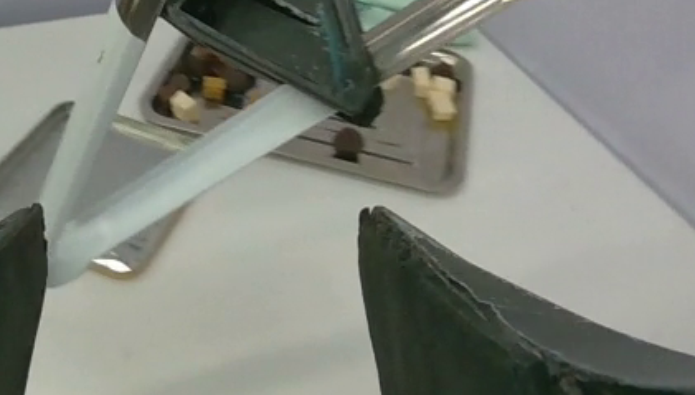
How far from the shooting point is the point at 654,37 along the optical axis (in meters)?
0.78

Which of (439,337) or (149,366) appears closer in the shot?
(439,337)

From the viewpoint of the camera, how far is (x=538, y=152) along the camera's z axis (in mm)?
811

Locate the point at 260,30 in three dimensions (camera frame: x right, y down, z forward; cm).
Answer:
(-3.2, -6.1, 25.7)

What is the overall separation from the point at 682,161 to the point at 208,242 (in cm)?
48.6

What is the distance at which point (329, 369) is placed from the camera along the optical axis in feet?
1.89

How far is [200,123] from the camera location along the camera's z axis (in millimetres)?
745

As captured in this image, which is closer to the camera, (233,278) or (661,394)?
(661,394)

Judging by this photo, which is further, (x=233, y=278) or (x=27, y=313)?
(x=233, y=278)

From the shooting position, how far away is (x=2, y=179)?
638mm

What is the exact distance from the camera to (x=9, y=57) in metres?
0.77

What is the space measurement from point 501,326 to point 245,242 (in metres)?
0.57

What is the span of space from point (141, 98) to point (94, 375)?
0.34m

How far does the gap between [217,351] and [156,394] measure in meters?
0.06

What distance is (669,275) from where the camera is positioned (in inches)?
28.29

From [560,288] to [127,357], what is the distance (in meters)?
0.38

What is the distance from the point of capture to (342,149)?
0.75m

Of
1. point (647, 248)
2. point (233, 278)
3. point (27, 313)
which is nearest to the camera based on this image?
point (27, 313)

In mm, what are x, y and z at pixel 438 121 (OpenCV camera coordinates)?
(95, -85, 818)

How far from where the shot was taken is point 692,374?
73 millimetres

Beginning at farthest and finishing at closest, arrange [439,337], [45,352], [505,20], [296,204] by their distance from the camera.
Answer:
[505,20], [296,204], [45,352], [439,337]

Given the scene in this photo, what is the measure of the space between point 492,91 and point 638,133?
15.6cm

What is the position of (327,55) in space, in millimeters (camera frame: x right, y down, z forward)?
(-8, -49, 249)
